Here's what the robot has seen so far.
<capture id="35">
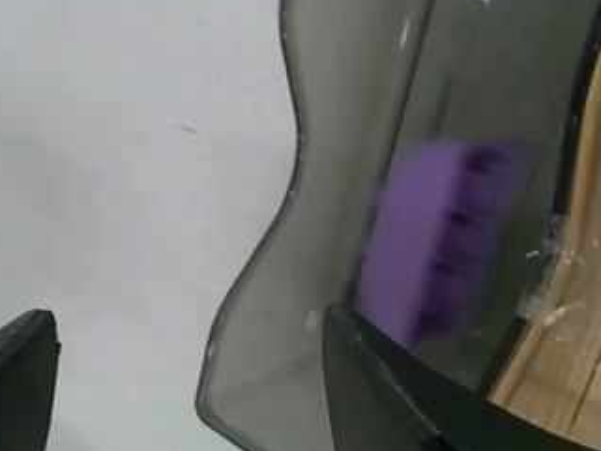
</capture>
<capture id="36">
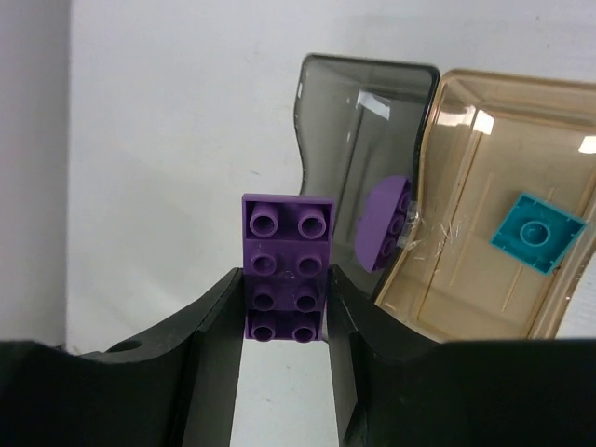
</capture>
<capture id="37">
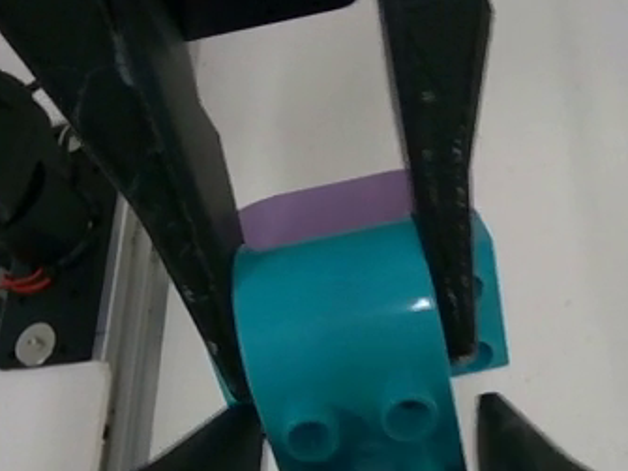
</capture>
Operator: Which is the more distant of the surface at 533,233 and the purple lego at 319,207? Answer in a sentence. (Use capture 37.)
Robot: The surface at 533,233 sits farther back.
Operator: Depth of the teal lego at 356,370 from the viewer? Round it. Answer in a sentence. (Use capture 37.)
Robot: I'd say 12 centimetres.
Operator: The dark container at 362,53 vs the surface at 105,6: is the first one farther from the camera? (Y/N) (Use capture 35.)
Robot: N
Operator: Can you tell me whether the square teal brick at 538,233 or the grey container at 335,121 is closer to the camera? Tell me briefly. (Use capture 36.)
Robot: Looks like the square teal brick.
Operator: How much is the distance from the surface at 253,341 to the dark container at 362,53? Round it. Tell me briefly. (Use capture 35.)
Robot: About 10 centimetres, straight-line.
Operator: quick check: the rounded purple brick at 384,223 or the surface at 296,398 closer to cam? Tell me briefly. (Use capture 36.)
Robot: Going with the rounded purple brick at 384,223.
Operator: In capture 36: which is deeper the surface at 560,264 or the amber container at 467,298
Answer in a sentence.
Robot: That's the amber container at 467,298.
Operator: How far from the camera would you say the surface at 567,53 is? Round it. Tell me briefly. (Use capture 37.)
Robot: About 49 centimetres from the camera.
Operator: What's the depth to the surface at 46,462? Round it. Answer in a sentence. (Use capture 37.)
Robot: The surface at 46,462 sits about 47 centimetres away.
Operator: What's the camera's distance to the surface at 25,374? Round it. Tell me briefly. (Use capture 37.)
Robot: About 51 centimetres.
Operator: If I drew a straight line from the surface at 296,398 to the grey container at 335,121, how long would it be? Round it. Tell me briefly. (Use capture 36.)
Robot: 24 centimetres
